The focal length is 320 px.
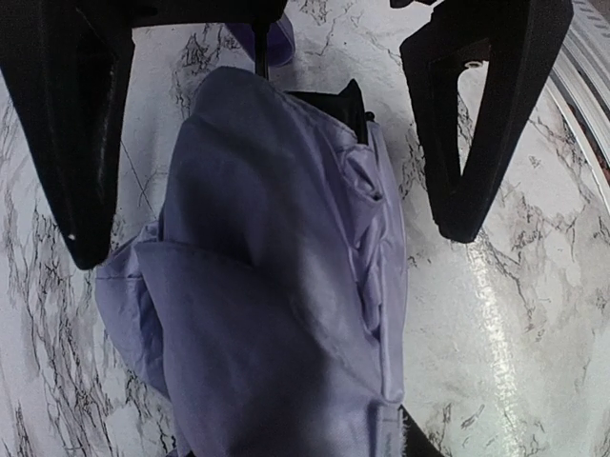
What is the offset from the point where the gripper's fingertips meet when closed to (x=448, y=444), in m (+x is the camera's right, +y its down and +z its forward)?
(0.055, 0.032, 0.010)

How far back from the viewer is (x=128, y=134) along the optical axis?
0.600 ft

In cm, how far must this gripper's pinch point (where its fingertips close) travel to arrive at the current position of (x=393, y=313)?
4.3

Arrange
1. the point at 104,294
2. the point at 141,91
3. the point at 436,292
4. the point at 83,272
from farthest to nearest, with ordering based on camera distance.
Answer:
the point at 141,91
the point at 83,272
the point at 436,292
the point at 104,294

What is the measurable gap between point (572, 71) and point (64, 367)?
36.8 cm

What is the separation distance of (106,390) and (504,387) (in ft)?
0.634

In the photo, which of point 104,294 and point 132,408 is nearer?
point 104,294

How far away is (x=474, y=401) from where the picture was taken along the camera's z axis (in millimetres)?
107

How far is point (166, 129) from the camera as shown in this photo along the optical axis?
6.93 inches

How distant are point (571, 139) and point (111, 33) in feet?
0.670

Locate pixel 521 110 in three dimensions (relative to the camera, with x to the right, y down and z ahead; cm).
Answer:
(5.3, -3.1, 6.5)

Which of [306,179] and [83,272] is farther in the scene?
[83,272]

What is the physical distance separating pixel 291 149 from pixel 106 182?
48 millimetres

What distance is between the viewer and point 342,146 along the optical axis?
0.259 feet

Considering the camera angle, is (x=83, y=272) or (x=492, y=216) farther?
(x=83, y=272)

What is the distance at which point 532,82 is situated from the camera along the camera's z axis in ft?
0.201

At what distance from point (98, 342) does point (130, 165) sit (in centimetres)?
10.7

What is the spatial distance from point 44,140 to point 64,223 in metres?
0.017

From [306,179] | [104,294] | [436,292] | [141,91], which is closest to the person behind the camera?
[306,179]

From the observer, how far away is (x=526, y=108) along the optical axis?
0.213ft

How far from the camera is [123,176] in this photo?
173mm

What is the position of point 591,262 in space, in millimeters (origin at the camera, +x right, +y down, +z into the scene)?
(131, 13, 110)

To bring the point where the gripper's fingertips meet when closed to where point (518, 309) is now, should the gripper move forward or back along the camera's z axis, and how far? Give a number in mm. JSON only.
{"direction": "forward", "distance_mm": 20}

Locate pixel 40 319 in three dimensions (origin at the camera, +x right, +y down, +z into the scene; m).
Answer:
(-0.181, 0.056, 0.157)

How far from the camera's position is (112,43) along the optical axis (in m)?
0.066

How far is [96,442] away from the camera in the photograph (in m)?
0.127

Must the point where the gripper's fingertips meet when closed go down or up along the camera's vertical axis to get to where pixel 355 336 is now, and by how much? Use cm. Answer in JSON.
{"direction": "up", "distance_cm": 3.4}
